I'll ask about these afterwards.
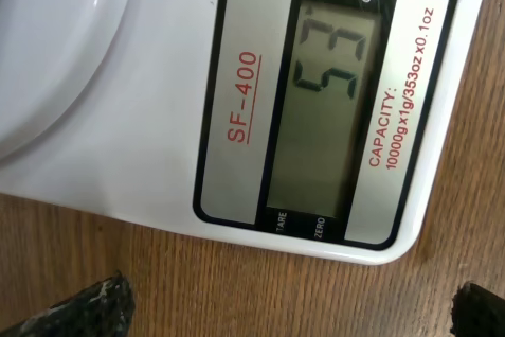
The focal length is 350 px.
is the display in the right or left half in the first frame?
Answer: right
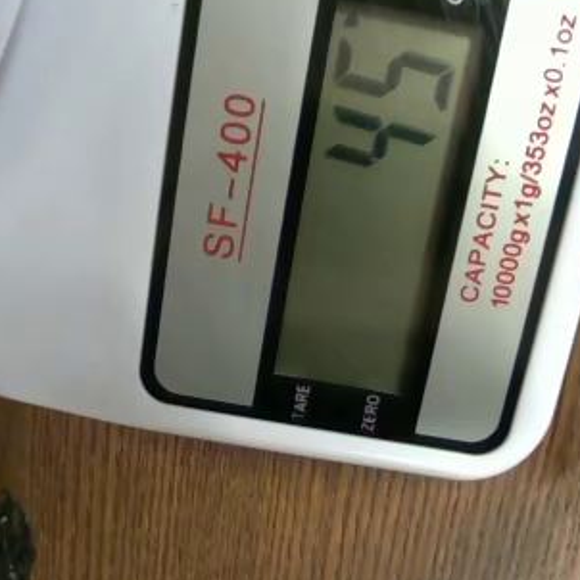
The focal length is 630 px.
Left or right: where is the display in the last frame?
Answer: right
